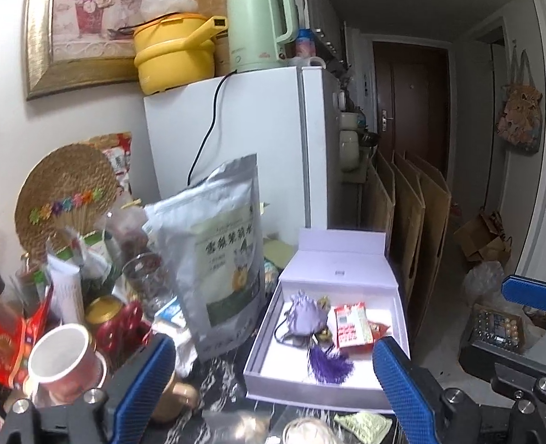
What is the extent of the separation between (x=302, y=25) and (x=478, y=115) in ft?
7.191

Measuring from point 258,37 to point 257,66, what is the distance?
81 mm

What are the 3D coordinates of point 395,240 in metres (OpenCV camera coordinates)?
(0.406, 0.054, 0.871)

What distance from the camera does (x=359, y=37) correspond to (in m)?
2.599

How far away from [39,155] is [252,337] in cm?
63.3

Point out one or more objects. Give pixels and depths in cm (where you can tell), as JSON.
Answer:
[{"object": "white fridge", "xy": [273, 142], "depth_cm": 65.8}, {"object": "tassel", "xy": [330, 365], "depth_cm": 36.8}, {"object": "clear packet", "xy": [236, 427]}, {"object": "pink mug", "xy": [61, 363], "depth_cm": 23.1}, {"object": "open lavender box", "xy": [358, 266], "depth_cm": 57.6}, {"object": "tall silver pouch", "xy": [227, 262], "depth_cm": 39.6}]

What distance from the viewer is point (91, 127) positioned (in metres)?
0.617

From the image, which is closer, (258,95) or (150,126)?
(258,95)

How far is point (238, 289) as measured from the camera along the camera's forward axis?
42.2 cm

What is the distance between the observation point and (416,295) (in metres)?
0.888

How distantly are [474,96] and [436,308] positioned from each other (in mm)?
2237

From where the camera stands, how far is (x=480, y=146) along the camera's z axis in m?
2.176

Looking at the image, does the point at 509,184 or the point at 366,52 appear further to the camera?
the point at 366,52

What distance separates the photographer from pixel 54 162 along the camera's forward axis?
386mm

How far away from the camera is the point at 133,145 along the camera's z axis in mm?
765

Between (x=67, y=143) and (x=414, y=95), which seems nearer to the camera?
(x=67, y=143)

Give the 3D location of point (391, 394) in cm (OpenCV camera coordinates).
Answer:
(4.3, 6.0, 8.1)

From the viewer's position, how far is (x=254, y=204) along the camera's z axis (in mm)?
441
